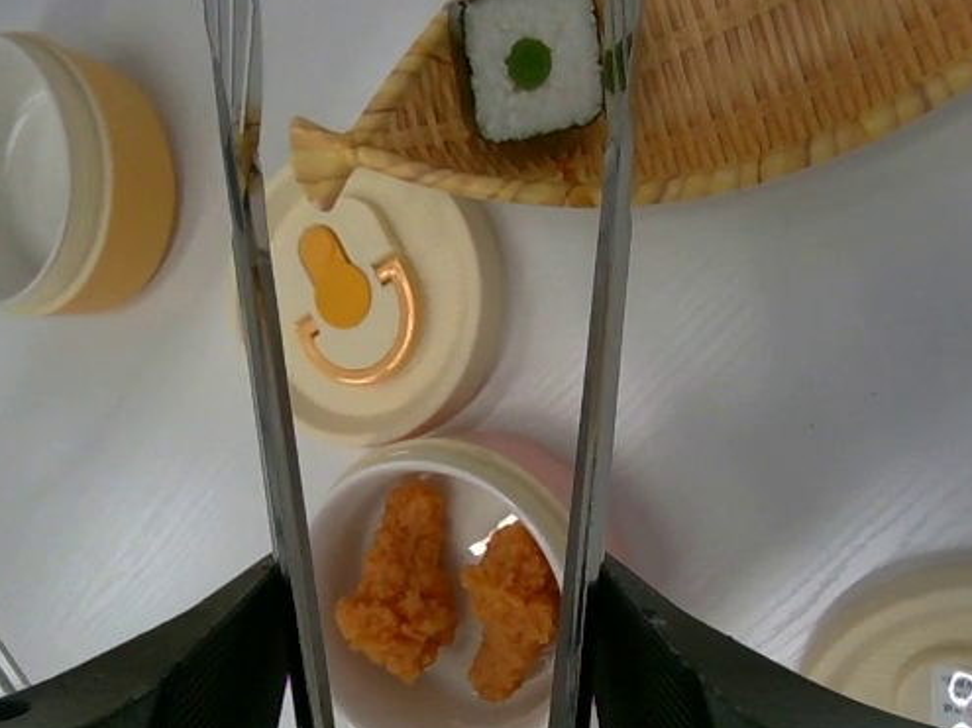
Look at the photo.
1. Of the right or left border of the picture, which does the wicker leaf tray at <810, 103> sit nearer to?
right
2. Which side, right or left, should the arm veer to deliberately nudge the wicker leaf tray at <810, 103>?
right
